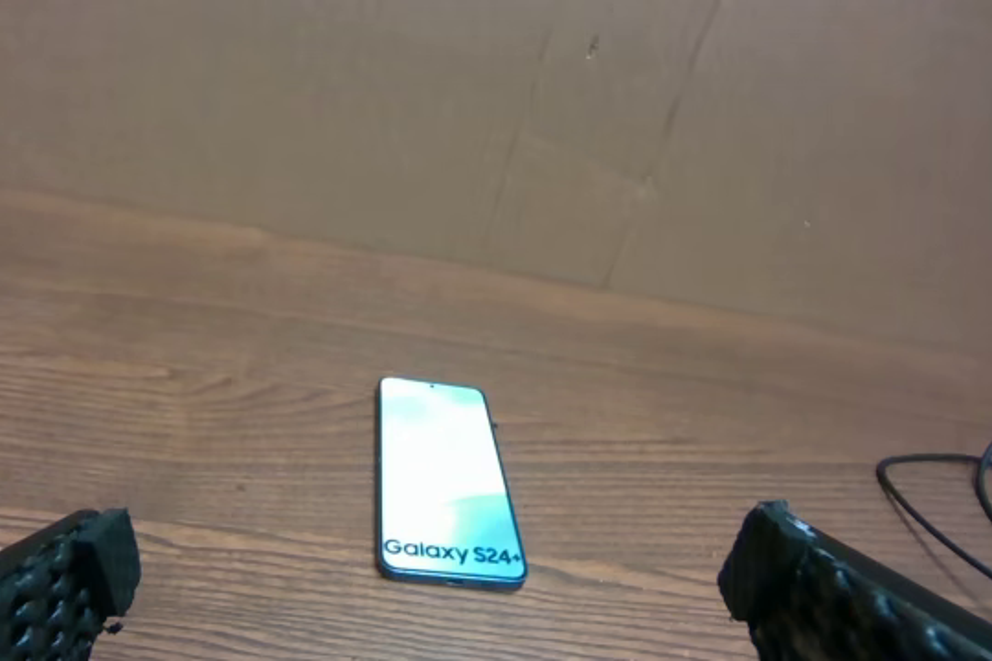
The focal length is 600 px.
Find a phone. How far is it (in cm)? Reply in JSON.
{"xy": [450, 542], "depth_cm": 30.2}
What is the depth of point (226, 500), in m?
0.30
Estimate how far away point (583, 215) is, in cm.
61.6
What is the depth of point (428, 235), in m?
0.61
